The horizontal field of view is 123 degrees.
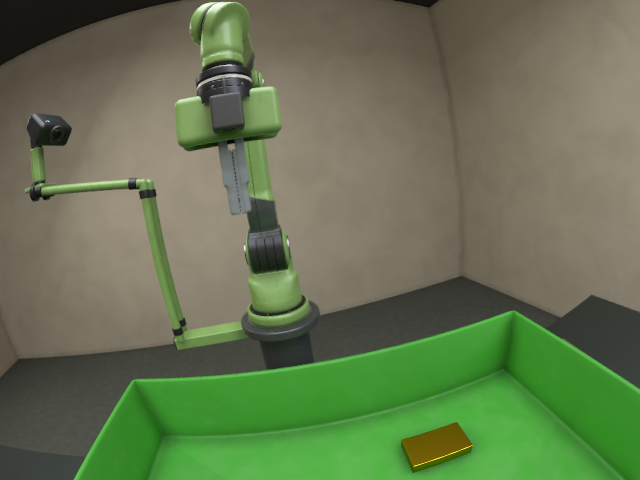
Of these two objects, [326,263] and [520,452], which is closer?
[520,452]

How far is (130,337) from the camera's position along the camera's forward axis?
219.0 centimetres

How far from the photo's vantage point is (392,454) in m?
0.376

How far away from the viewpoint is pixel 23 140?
1607 millimetres

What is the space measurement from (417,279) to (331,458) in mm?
2645

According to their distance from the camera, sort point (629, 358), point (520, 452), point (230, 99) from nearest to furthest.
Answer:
point (230, 99) < point (520, 452) < point (629, 358)

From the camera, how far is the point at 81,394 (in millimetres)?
1509

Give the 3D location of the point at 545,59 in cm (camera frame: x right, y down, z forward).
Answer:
(163.8, -131.1, 144.4)

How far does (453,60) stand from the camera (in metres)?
2.377

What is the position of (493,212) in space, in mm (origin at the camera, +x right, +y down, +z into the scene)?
(1591, -252, 2413)

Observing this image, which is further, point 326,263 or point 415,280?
point 415,280

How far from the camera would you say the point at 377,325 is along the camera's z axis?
7.576ft

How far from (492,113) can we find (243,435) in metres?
2.770

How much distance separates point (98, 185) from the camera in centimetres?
46.0

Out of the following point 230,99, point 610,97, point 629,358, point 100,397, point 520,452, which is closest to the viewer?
point 230,99

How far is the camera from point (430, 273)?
9.469 ft

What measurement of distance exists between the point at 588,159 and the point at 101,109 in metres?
3.648

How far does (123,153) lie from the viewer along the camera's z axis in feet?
6.387

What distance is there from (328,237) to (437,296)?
3.883 ft

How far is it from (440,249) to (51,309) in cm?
388.0

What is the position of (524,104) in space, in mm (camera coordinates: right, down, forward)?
(1599, -1060, 1783)

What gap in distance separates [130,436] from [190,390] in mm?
137
